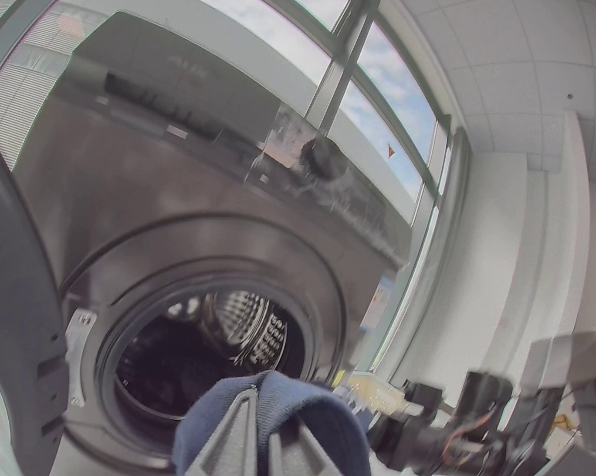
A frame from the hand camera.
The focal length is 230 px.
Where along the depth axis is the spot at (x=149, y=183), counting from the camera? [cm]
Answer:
About 17.7 cm from the camera.
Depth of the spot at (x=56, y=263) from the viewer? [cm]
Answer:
Maybe 13.0 cm.
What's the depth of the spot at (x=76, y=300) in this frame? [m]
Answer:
0.143 m.
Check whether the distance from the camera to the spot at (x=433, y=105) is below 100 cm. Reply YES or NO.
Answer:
NO.
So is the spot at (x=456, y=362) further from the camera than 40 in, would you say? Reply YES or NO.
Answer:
YES.
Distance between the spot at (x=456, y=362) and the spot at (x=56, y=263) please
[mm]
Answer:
It comes to 2739 mm.
